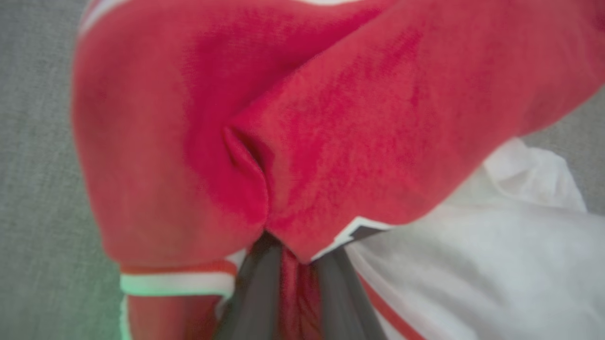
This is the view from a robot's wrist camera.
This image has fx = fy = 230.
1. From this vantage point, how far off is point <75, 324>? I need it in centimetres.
8.5
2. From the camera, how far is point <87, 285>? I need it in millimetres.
86
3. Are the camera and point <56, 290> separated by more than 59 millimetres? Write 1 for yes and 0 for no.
1
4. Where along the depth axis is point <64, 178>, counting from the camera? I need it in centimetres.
8.8
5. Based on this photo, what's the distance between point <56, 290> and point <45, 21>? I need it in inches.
4.4
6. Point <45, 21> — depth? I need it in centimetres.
9.1
